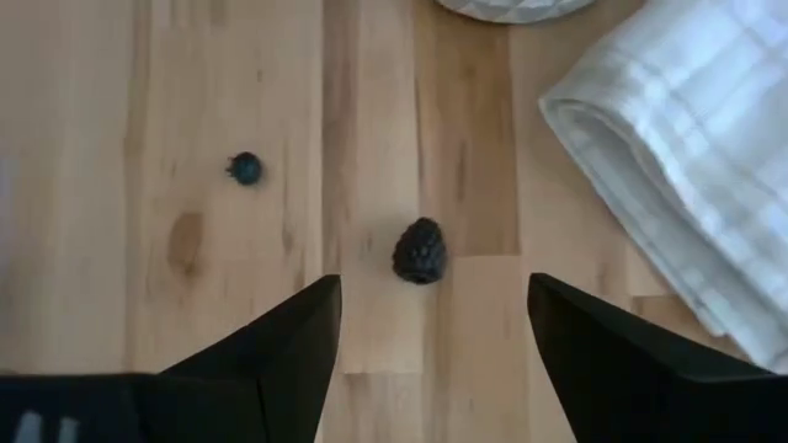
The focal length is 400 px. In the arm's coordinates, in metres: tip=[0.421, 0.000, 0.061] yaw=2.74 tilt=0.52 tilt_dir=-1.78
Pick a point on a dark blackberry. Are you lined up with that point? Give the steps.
Dark blackberry: pixel (420, 251)
Going straight down, the gripper lands at: (443, 287)
Error right in the image ≈ -0.009 m
Error up in the image ≈ 0.014 m
Image right, in the arm's axes = (cos(yaw), sin(yaw)) = (cos(2.74), sin(2.74)) = (-0.920, 0.391)
Image up, in the arm's axes = (-sin(yaw), cos(yaw)) = (-0.391, -0.920)
Move = error right × image right + error up × image up = -0.009 × (-0.920, 0.391) + 0.014 × (-0.391, -0.920) = (0.003, -0.016) m
New position = tip + move = (0.421, 0.000) + (0.003, -0.016) = (0.424, -0.016) m
Length of the move = √(0.003² + (-0.016)²) = 0.016 m
Lined up (within 0.02 m)? 0.016 < 0.02, so yes
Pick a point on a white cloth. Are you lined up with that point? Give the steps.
White cloth: pixel (690, 147)
Going straight down, the gripper lands at: (443, 287)
Error right in the image ≈ 0.092 m
Error up in the image ≈ 0.052 m
Image right, in the arm's axes = (cos(yaw), sin(yaw)) = (cos(2.74), sin(2.74)) = (-0.920, 0.391)
Image up, in the arm's axes = (-sin(yaw), cos(yaw)) = (-0.391, -0.920)
Move = error right × image right + error up × image up = 0.092 × (-0.920, 0.391) + 0.052 × (-0.391, -0.920) = (-0.105, -0.012) m
New position = tip + move = (0.421, 0.000) + (-0.105, -0.012) = (0.316, -0.012) m
Length of the move = √((-0.105)² + (-0.012)²) = 0.106 m
Lined up (within 0.02 m)? 0.106 ≥ 0.02, so no
